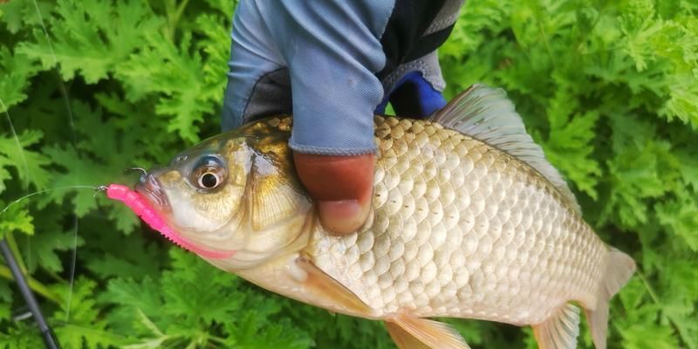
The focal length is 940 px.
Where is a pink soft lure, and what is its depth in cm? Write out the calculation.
Position in the image: (157, 220)
Edge pixels: (108, 186), (222, 258)
Apparent size = √((222 - 108)² + (258 - 186)²) = 135 px
Actual size ≈ 4.6 cm
Distance = focal length · actual size / apparent size = 940 · 4.6 / 135 = 32.0 cm
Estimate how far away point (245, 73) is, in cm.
35.6
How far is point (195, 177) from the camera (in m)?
0.325
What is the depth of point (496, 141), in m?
0.377
